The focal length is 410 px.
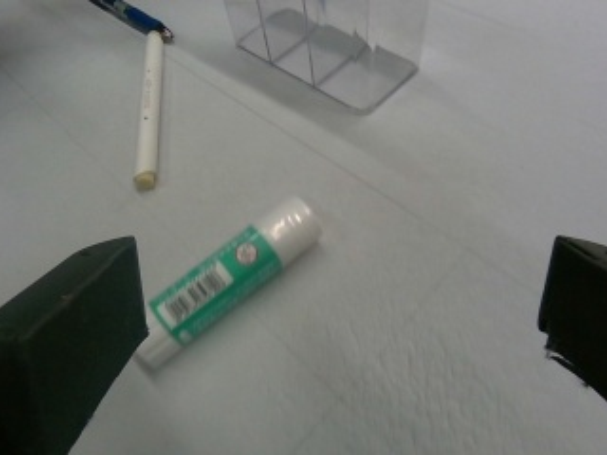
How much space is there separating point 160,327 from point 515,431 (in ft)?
0.48

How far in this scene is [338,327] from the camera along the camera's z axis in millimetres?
188

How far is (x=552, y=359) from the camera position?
169 mm

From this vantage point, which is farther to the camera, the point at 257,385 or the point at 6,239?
the point at 6,239

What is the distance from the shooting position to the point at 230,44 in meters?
0.31

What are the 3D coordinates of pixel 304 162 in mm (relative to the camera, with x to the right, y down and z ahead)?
(1, -38, 241)

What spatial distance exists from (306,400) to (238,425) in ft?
0.10

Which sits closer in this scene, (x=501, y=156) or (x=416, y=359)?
(x=416, y=359)

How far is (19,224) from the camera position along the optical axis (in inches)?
9.52

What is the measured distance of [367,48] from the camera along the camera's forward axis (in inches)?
8.56

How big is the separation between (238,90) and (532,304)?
0.22 m

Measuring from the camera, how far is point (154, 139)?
255mm

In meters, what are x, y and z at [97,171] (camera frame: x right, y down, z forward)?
(-0.129, -0.035, 0.257)

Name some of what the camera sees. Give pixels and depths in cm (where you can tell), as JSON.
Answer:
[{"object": "green-and-white glue stick", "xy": [228, 277], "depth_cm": 18.0}, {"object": "clear divided box", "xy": [329, 48]}]

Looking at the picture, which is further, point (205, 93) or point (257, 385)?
point (205, 93)

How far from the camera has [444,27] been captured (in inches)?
11.47

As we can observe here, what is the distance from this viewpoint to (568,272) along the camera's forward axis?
0.273ft
